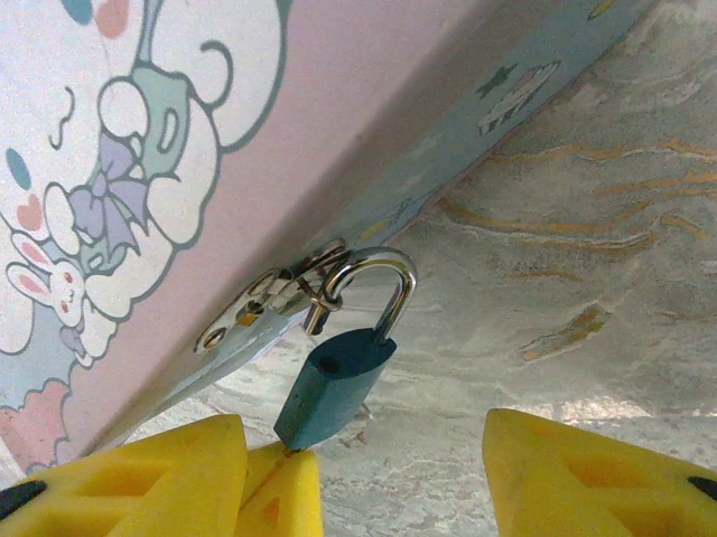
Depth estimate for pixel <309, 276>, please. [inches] 3.2in
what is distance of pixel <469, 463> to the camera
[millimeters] 131mm
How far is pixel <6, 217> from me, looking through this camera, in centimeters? 8.4cm
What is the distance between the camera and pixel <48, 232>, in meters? 0.078m
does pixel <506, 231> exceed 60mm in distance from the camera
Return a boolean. True
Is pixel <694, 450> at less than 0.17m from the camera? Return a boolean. True
